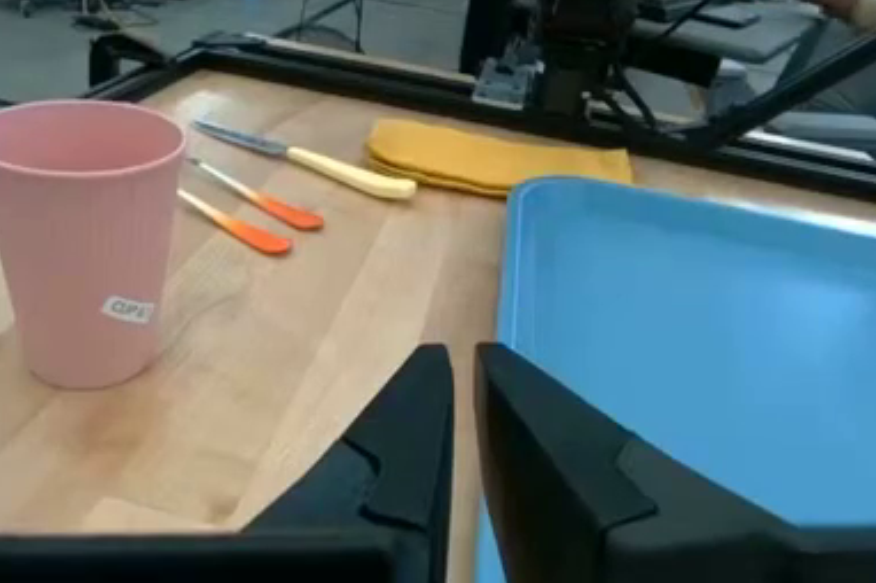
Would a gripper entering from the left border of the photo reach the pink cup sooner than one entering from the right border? Yes.
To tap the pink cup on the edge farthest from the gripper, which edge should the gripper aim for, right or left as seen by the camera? Left.
